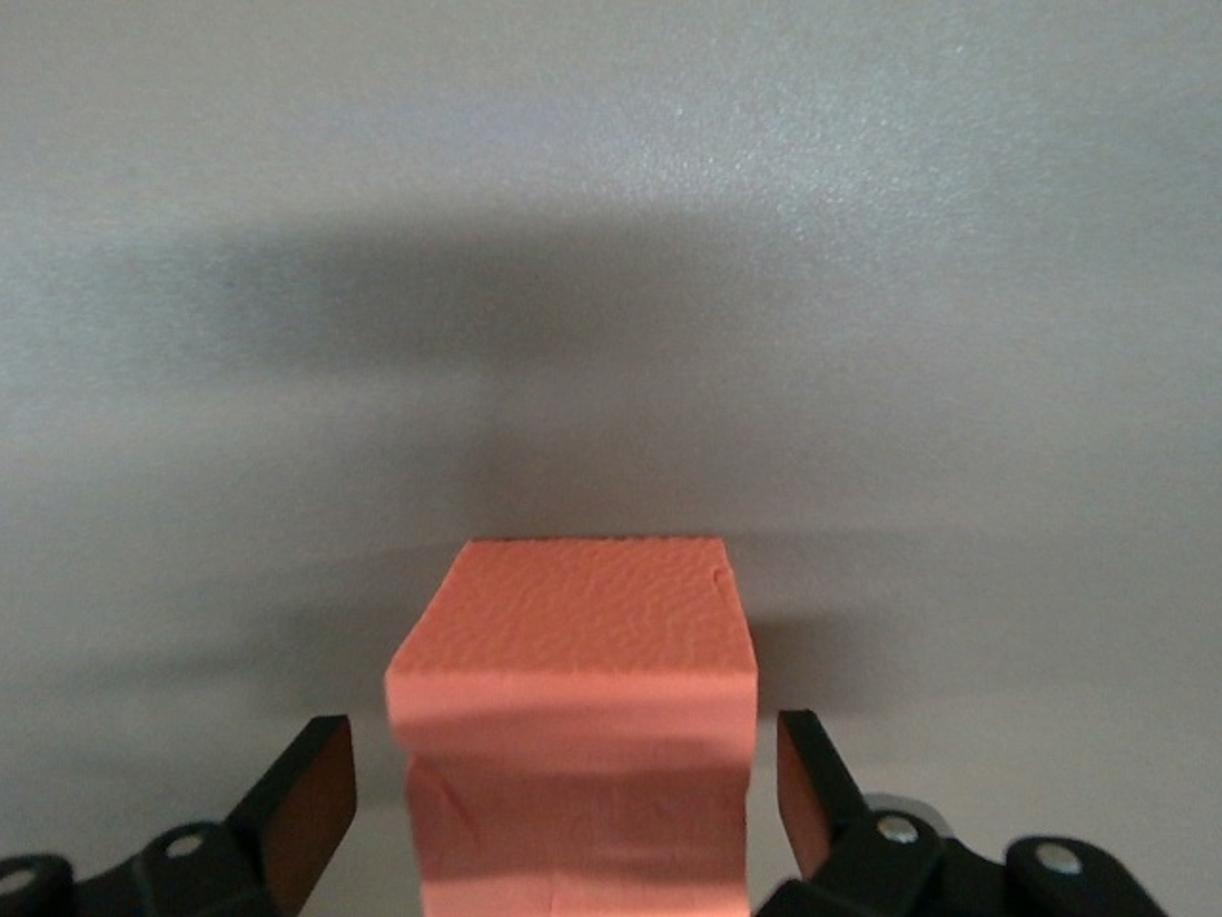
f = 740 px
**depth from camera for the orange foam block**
4.8 in

